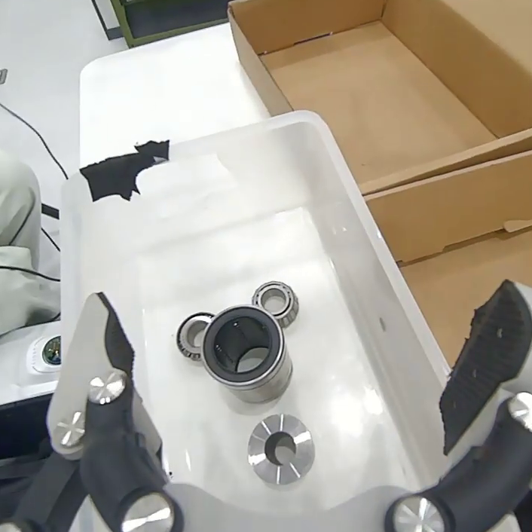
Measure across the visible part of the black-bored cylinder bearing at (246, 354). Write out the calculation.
Physical size ~ 5.0 cm
Edges: (204, 366), (286, 344)
Apparent size = sqrt((286 - 204)**2 + (366 - 344)**2) = 85 px
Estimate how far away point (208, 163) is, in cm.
27.3
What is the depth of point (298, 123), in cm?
26.5
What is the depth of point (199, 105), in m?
0.43
